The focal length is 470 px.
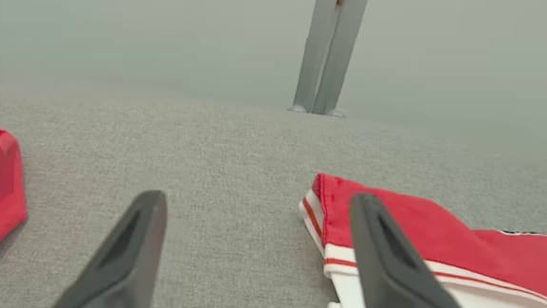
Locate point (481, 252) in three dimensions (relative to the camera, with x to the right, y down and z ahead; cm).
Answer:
(12.9, 6.2, 29.2)

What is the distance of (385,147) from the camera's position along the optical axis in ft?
1.475

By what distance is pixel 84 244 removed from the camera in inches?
10.49

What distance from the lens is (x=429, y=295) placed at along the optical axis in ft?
0.256

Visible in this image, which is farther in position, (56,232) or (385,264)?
(56,232)

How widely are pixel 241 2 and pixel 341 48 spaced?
18.0cm

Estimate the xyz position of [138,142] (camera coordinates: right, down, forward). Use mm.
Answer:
(-111, -10, 374)

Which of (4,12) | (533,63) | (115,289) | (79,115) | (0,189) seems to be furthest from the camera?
(533,63)

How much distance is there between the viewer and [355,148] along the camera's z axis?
43.7cm

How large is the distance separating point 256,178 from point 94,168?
12.1cm

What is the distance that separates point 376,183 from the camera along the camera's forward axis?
38.2 centimetres

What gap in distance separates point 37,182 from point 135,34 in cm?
48.0

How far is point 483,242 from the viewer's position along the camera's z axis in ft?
1.018

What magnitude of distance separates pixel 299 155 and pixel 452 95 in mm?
528

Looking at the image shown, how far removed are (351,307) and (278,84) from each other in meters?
0.587

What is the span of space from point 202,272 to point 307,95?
1.909ft

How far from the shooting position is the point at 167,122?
41.5 cm

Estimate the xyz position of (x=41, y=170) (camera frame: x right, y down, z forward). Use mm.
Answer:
(-167, 11, 321)

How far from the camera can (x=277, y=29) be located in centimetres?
75.0

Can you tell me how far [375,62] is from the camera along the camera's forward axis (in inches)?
31.14

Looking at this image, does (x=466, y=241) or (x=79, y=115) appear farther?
(x=79, y=115)

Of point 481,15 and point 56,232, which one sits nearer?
point 56,232

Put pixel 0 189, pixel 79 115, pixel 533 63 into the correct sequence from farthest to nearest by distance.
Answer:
pixel 533 63
pixel 79 115
pixel 0 189
